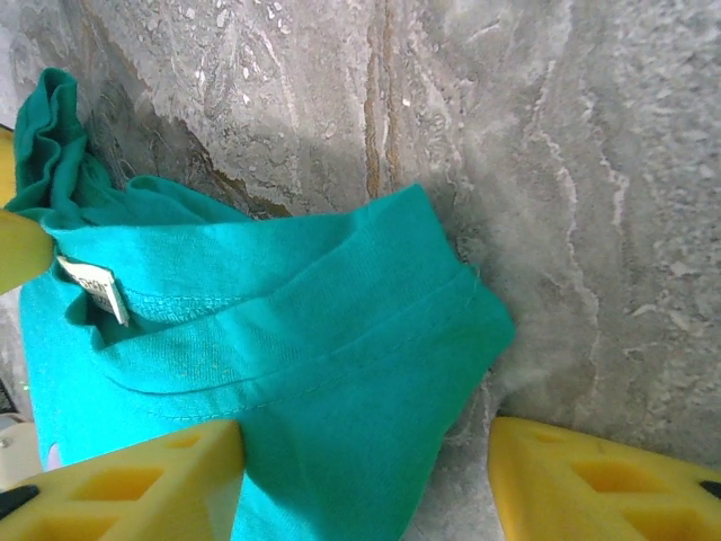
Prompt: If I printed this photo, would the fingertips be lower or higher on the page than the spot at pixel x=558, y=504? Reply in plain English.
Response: In the photo, the fingertips appear higher than the spot at pixel x=558, y=504.

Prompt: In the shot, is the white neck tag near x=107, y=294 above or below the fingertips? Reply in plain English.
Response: In the shot, the white neck tag near x=107, y=294 is above the fingertips.

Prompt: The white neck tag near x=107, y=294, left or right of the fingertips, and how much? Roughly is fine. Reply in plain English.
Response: The side offset from the fingertips to the white neck tag near x=107, y=294 works out to 7 centimetres left.

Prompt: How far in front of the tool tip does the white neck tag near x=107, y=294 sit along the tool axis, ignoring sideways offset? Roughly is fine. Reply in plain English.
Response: In the gripper's forward direction, the gap from the tips to the white neck tag near x=107, y=294 measures 3 centimetres.

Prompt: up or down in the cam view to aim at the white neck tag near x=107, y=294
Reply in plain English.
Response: As shown by the wrist cam, the gripper reaches the white neck tag near x=107, y=294 in aim by moving up.

